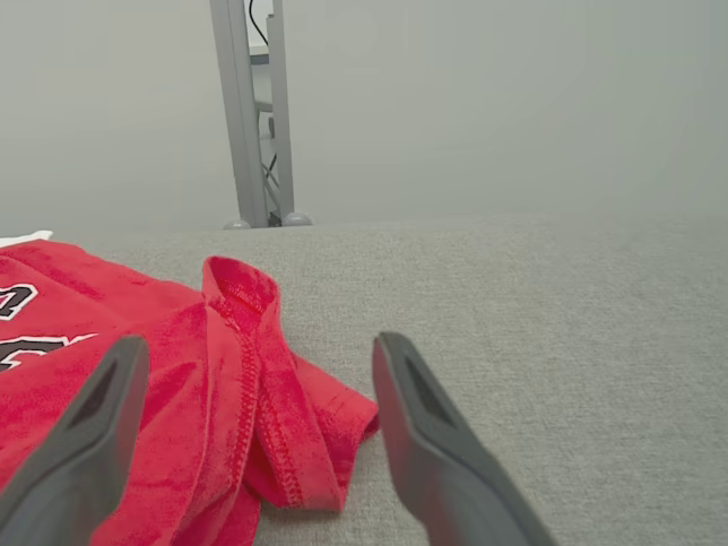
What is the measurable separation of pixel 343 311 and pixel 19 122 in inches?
20.22

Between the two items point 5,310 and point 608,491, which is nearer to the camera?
point 608,491

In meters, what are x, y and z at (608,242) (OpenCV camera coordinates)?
(0.145, -0.018, 0.372)

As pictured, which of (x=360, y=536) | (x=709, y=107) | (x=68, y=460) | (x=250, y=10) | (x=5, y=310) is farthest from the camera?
(x=709, y=107)

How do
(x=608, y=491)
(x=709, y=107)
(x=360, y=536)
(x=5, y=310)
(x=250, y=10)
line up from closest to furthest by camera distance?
1. (x=360, y=536)
2. (x=608, y=491)
3. (x=5, y=310)
4. (x=250, y=10)
5. (x=709, y=107)

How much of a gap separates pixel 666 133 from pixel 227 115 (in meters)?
0.47

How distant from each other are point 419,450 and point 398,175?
61.3cm

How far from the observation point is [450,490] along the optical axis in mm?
74

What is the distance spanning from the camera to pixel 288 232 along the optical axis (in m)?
0.39

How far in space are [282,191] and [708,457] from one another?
0.54 m

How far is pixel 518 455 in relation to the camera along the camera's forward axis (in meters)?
0.21

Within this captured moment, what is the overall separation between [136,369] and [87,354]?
0.480 feet

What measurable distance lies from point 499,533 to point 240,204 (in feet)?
2.09

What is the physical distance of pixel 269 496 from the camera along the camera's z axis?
0.575 ft

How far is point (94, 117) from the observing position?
59.1cm

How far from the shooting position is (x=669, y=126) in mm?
666

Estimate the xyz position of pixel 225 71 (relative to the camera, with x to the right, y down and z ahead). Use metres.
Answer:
(-0.150, -0.218, 0.595)

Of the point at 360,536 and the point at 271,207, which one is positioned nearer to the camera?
the point at 360,536

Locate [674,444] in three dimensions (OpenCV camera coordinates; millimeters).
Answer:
(111, 63, 222)

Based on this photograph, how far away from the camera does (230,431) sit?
6.15 inches

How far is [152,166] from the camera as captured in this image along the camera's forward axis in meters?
0.63

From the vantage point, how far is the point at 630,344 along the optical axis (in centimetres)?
27.5

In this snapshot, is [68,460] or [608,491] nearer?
[68,460]
